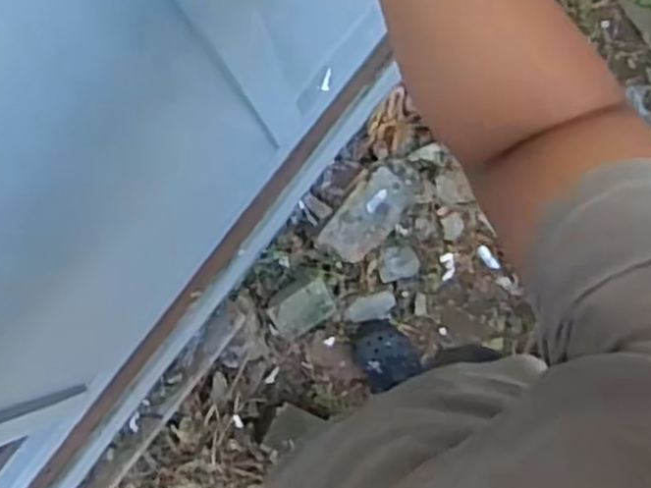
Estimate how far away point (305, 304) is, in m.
1.495
